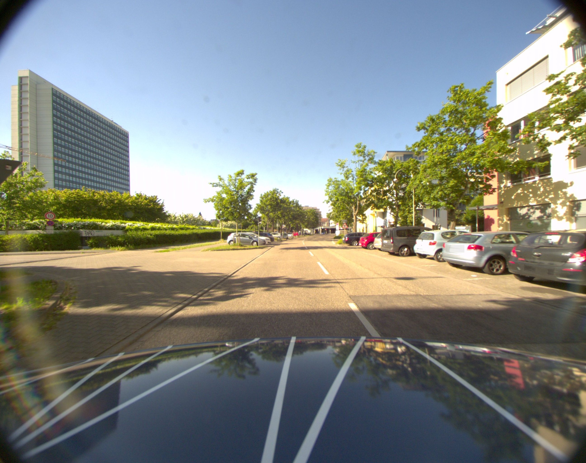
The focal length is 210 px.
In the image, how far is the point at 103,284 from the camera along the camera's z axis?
6.14 metres

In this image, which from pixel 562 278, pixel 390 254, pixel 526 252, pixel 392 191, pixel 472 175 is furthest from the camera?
pixel 392 191

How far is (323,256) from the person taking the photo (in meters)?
15.1

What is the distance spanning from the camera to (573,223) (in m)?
13.1

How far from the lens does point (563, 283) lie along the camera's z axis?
4664mm

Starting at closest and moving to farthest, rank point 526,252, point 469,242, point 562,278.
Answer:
point 562,278, point 526,252, point 469,242

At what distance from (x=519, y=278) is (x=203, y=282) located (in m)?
9.33

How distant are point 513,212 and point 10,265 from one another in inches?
1239

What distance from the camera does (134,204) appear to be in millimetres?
33234

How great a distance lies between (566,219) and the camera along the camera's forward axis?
13276 mm

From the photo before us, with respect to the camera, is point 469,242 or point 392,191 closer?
point 469,242

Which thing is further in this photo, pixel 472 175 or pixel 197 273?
pixel 472 175

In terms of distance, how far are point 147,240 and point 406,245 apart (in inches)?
813

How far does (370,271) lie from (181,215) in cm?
5702

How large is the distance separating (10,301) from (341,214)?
43855 mm

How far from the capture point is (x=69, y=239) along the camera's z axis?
1632 cm

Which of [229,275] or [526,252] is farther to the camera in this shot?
[229,275]

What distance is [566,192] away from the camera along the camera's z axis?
43.3ft

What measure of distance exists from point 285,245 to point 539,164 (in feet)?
73.7

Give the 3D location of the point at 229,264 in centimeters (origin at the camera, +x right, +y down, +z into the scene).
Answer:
(-341, 163, 1082)

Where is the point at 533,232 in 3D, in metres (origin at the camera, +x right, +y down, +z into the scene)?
(17.94, -0.13, 15.40)

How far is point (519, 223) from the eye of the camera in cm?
1619

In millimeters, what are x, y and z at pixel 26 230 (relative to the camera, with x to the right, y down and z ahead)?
(-22919, -317, 17643)
